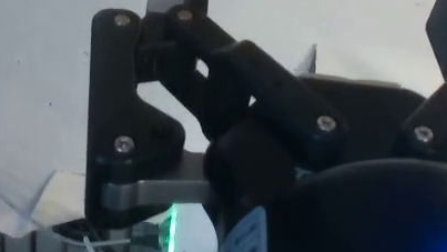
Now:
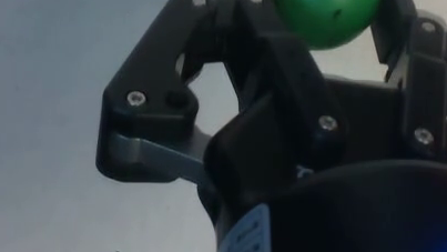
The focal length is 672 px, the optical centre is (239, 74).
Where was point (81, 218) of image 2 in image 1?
[56, 26]
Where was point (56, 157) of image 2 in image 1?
out of view
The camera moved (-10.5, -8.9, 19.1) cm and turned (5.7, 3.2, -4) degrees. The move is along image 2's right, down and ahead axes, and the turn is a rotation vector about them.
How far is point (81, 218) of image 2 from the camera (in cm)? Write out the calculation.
Match in image 1: (56, 26)
Lens distortion: small
Without the rotation = (56, 26) rotated by (-5.7, -3.2, 4) degrees = (17, 79)
Disparity in y = 79 - 218 = -139 px
Pixels from centre = 79 - 74 = 5 px
Depth = (focal length · move down - pixels from centre · move ahead) / disparity = (672 · (-8.9) - 5 · 19.1) / (-139) = (-5980.8 - 95.5) / (-139) = -6076.3 / (-139) = 43.7 cm
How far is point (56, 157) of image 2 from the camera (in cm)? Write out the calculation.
Match in image 1: out of view, so can't triangulate
Depth ≈ 41.1 cm
